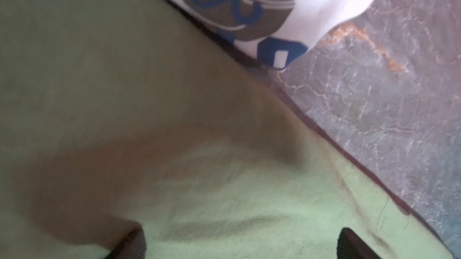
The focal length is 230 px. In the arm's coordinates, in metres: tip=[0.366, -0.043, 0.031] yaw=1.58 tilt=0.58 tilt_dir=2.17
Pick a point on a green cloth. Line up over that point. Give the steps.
Green cloth: pixel (91, 123)
Going straight down, the gripper lands at: (219, 219)
Gap right in the image ~ -0.049 m
Gap up in the image ~ 0.047 m
Image right, in the arm's axes = (cos(yaw), sin(yaw)) = (cos(1.58), sin(1.58)) = (-0.009, 1.000)
Image up, in the arm's axes = (-sin(yaw), cos(yaw)) = (-1.000, -0.009)
Move = gap right * image right + gap up * image up = -0.049 * (-0.009, 1.000) + 0.047 * (-1.000, -0.009) = (-0.047, -0.049) m
New position = tip + move = (0.366, -0.043) + (-0.047, -0.049) = (0.319, -0.092) m
Distance to move = sqrt((-0.047)**2 + (-0.049)**2) = 0.068 m
Lined up before the move (within 0.02 m)? 0.068 >= 0.02, so no
